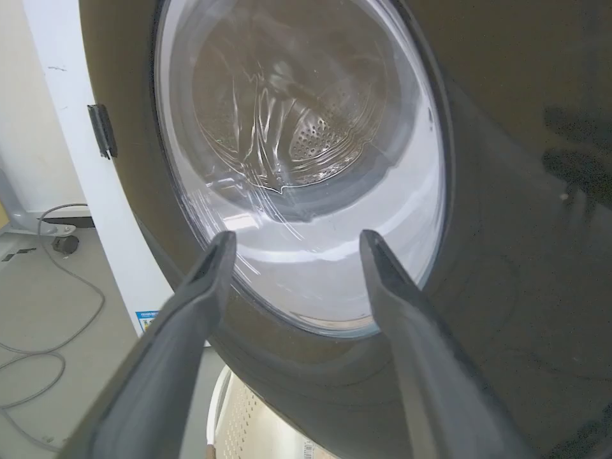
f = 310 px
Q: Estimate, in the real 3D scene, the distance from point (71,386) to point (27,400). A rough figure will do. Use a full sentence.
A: The distance of point (71,386) from point (27,400) is about 0.08 meters.
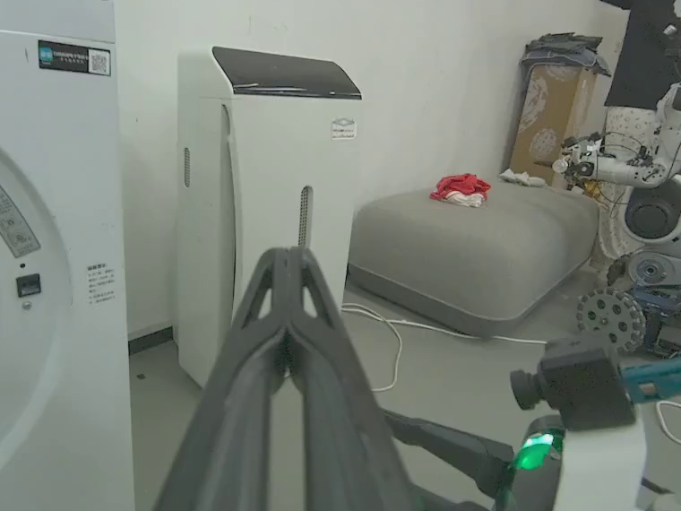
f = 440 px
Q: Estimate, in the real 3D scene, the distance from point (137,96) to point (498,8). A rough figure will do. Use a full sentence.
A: The distance of point (137,96) from point (498,8) is about 1.60 meters.
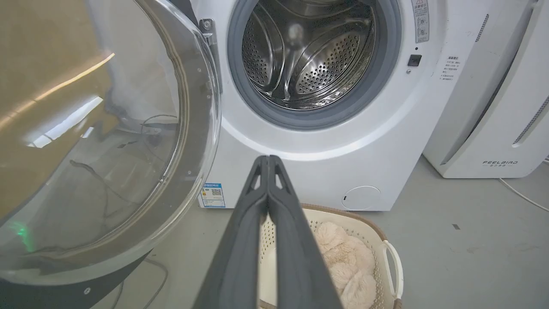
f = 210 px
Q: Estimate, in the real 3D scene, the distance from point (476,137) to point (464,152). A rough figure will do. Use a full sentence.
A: The distance of point (476,137) from point (464,152) is about 0.07 meters.
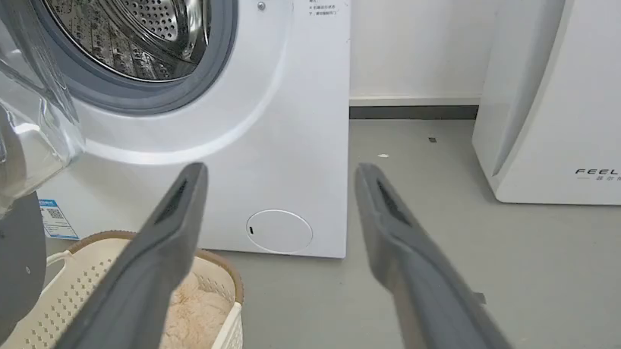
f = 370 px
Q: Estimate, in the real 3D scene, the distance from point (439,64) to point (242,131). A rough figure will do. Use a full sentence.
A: The distance of point (439,64) from point (242,131) is about 0.64 meters.
